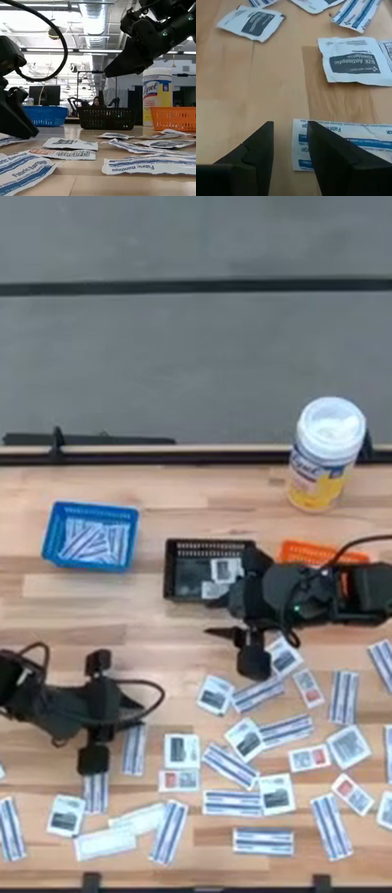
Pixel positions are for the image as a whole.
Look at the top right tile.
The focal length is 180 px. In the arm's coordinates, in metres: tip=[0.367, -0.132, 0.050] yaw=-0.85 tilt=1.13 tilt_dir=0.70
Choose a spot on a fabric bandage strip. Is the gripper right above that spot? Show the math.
Fabric bandage strip: at (372, 146)
Spot straight below the gripper: (291, 134)
Offset right in the image ≈ 0.049 m
Offset up in the image ≈ -0.009 m
Image right, in the arm's axes = (cos(yaw), sin(yaw)) = (cos(-0.85), sin(-0.85)) = (0.660, -0.751)
Image up, in the arm's axes = (-sin(yaw), cos(yaw)) = (0.751, 0.660)
Move = offset right · image right + offset up · image up = 0.049 · (0.660, -0.751) + (-0.009) · (0.751, 0.660) = (0.026, -0.043) m
Target = tip + move = (0.367, -0.132) + (0.026, -0.043) = (0.393, -0.175) m
Distance to move = √(0.026² + (-0.043)²) = 0.050 m
Lined up (within 0.02 m)? 0.050 ≥ 0.02, so no
